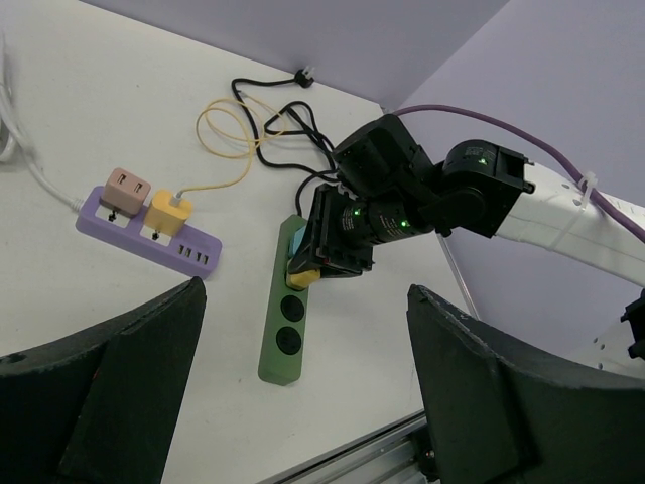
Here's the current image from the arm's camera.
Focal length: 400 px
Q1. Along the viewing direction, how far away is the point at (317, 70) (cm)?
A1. Relative to the camera, the point at (317, 70) sits at a depth of 86.0 cm.

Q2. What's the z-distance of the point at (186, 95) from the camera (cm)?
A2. From the viewpoint of this photo, the point at (186, 95) is 62.7 cm away.

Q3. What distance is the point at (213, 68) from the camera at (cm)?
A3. In camera coordinates, the point at (213, 68) has a depth of 69.4 cm.

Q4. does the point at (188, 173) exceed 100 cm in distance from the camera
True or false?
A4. false

